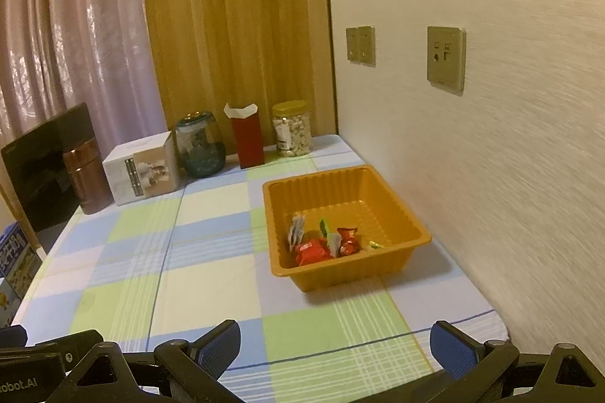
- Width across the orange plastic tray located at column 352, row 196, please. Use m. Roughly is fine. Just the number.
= 0.21
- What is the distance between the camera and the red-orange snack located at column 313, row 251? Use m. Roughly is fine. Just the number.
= 0.42
